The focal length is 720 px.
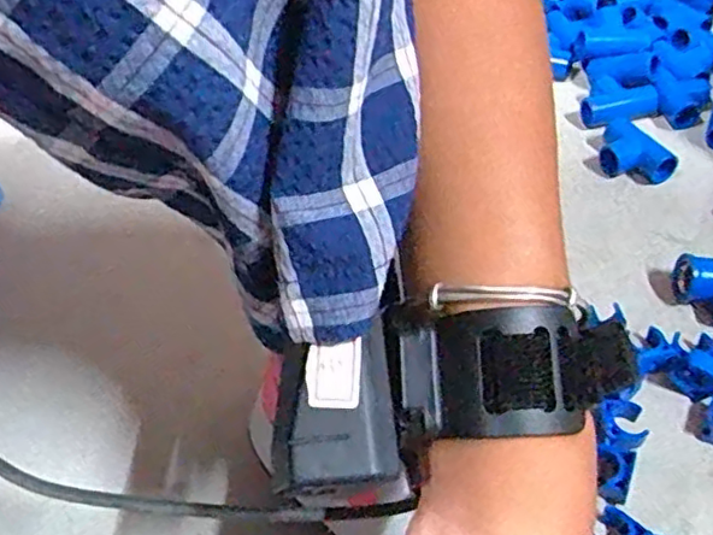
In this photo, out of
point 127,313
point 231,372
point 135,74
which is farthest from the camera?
point 127,313

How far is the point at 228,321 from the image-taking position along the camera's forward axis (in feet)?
1.604

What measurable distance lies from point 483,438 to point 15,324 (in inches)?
16.88

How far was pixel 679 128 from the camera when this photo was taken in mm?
621

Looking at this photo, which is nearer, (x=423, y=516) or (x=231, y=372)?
(x=423, y=516)

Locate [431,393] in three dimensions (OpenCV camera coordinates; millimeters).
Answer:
(22, 37, 209)

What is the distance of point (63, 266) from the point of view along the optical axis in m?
0.564

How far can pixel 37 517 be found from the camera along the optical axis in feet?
1.334

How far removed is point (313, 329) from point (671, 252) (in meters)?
0.412

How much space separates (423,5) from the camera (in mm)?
219

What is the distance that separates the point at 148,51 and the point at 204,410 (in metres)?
0.320

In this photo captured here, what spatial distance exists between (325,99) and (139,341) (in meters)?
0.355

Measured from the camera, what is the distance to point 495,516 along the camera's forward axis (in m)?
0.189

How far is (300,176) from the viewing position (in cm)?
19.2

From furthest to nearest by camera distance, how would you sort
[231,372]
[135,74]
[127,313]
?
[127,313]
[231,372]
[135,74]

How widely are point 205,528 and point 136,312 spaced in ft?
0.590

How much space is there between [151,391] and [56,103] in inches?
12.51

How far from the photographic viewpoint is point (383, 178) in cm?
20.4

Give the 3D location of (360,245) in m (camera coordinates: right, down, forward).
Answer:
(0.001, -0.006, 0.197)

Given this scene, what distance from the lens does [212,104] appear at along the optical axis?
17.3 cm

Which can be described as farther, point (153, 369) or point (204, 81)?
point (153, 369)

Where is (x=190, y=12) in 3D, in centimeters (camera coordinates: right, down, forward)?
(-3.6, -5.6, 15.9)
